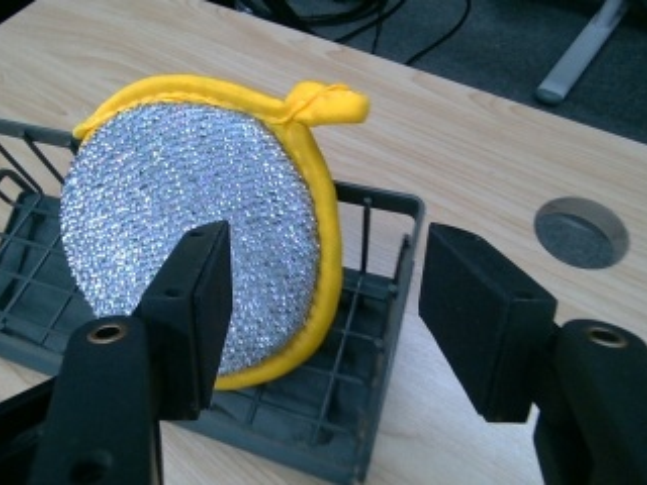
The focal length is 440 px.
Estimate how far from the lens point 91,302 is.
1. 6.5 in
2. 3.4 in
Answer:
1. 6.5 in
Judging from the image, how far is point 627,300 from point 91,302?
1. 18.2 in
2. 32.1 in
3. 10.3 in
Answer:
3. 10.3 in
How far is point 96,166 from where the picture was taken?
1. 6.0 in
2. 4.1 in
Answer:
1. 6.0 in
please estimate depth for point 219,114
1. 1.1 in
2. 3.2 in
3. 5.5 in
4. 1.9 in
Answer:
3. 5.5 in
